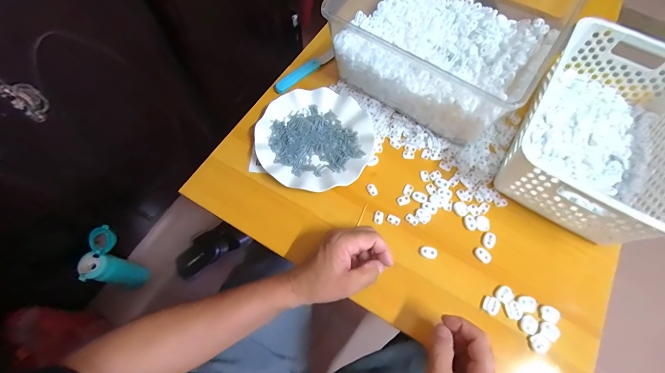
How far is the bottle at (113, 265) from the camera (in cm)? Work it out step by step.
Opposite edges: (77, 271), (149, 271)
Actual span: about 18.0 cm
Apparent span = 149 - 77 = 72 px
Focal length: about 310 px
Distance = focal length * actual span / apparent span = 310 * 18.0 / 72 = 77.5 cm
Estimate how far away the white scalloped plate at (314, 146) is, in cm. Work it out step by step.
Opposite edges: (253, 139), (374, 139)
Actual span: about 19.5 cm
Apparent span = 374 - 253 = 121 px
Distance = focal length * actual span / apparent span = 310 * 19.5 / 121 = 50.0 cm
